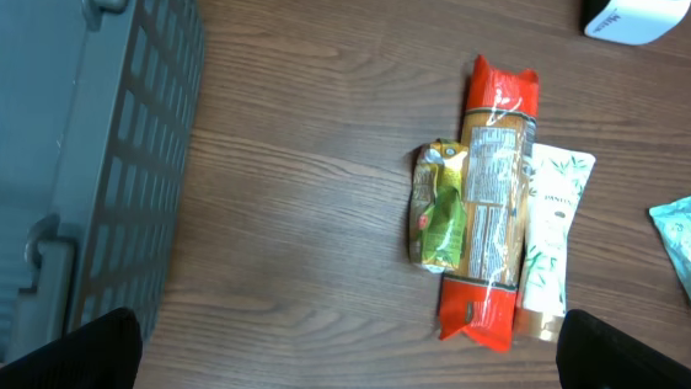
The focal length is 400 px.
Give me the depth of the surface at (146, 10).
A: 853mm
B: 420mm
C: 207mm
Answer: C
Compute the depth of the surface at (482, 79) in camera coordinates.
A: 430mm
B: 787mm
Answer: A
Is the camera more than 310mm away from the surface at (220, 121)?
A: Yes
B: No
Answer: A
Which is farther from the spot the photo was taken from, the surface at (43, 187) or the surface at (649, 155)?
A: the surface at (43, 187)
B: the surface at (649, 155)
Answer: B
How far apart are the surface at (675, 220) and the surface at (43, 187) in real space, point to point?
A: 692mm
B: 1324mm
Answer: A
Estimate depth: the surface at (675, 220).
A: 871mm
B: 1618mm
C: 3006mm
D: 469mm
Answer: D
Can you measure the surface at (381, 282) to the surface at (220, 121)?
A: 62mm
B: 31mm
C: 246mm
D: 123mm
Answer: C
